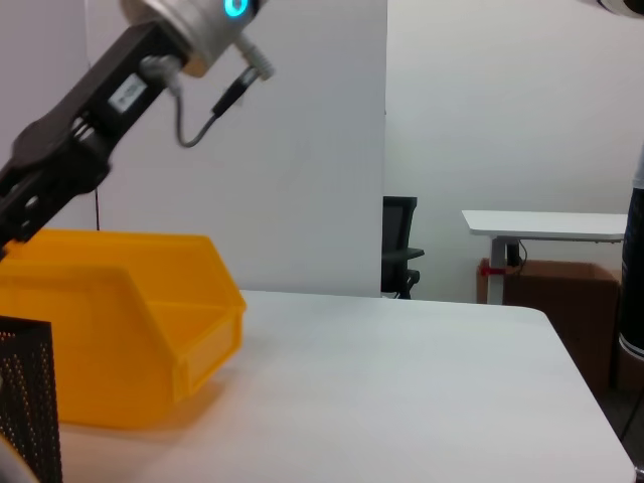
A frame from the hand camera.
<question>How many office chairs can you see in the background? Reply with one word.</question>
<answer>One</answer>
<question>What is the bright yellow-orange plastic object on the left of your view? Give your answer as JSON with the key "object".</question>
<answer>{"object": "storage bin"}</answer>
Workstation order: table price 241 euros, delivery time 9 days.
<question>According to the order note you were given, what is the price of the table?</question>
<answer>241 euros</answer>
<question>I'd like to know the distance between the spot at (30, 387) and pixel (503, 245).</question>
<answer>6.4 ft.</answer>
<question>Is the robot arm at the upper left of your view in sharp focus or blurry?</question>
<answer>Somewhat blurry</answer>
